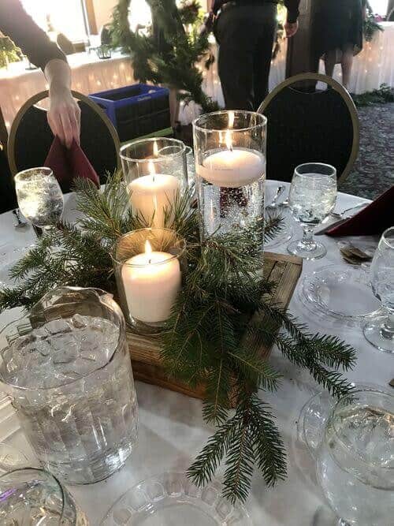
1. Report the longest visible dimension of the white pillar candle at <151, 285>.
10.0 centimeters
2. Set the gripper width for the glass hurricane vase at <231, 173>: how wide is it?
8.8 centimeters
3. How far should the jaws open to grab the white pillar candle at <151, 285>?
7.0 centimeters
4. Teleop here, how wide is the wine glass at <311, 205> so I can set the jaws?
7.5 centimeters
